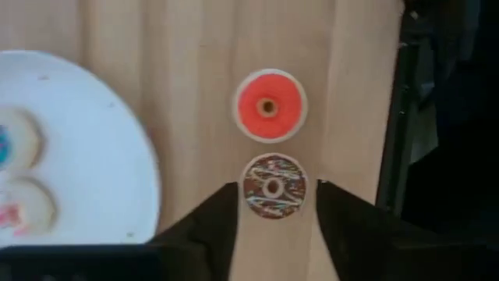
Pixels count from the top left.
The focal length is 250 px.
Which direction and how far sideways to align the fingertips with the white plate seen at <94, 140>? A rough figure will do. 5 inches to the left.
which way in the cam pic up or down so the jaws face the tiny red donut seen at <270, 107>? Up.
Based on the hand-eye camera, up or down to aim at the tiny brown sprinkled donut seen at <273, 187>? Down.
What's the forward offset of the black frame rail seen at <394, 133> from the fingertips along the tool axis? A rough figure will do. 3 inches.
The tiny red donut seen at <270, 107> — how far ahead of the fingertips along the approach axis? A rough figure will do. 3 inches.
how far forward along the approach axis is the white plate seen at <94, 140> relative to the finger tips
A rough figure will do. 3 inches.
